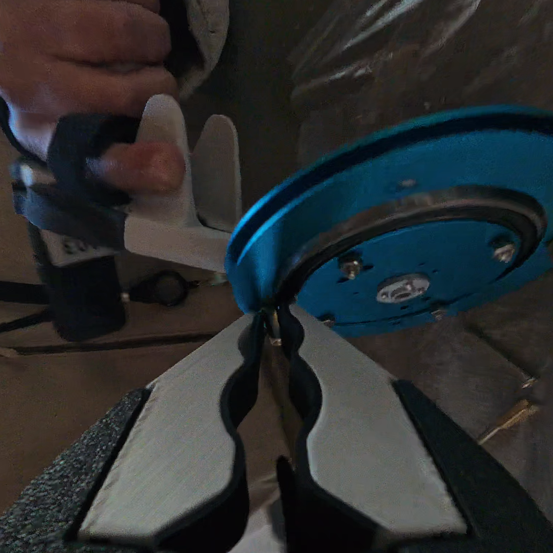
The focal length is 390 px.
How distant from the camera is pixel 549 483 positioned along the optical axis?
0.158 metres

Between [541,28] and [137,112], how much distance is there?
0.519 feet

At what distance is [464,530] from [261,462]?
27.8 cm

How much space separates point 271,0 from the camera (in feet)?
0.931

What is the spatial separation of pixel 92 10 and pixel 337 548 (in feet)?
0.655

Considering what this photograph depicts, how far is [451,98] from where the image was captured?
191mm

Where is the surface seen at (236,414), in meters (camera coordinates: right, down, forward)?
(-0.010, 0.036, 0.096)

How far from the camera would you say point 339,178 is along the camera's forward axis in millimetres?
104

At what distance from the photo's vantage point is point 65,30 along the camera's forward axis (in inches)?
6.79

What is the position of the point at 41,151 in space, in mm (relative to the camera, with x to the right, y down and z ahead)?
(-105, -52, 191)

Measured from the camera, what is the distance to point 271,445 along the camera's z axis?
12.16 inches

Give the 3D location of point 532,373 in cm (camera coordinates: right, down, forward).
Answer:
(11.0, 4.4, 16.5)

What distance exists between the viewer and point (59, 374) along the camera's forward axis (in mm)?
282

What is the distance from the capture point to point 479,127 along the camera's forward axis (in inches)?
3.79

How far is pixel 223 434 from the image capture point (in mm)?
76

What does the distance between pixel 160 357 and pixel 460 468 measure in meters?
0.283
